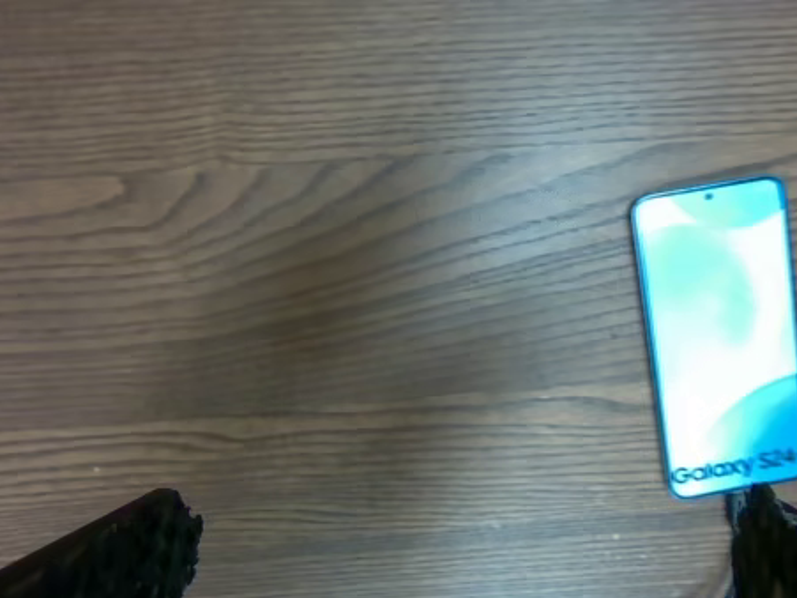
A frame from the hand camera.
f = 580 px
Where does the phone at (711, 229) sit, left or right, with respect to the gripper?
From what I can see, right.
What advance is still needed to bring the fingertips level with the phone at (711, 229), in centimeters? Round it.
Something like 20 centimeters.
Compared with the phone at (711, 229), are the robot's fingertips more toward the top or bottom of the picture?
The robot's fingertips are closer to the bottom edge than the phone at (711, 229).
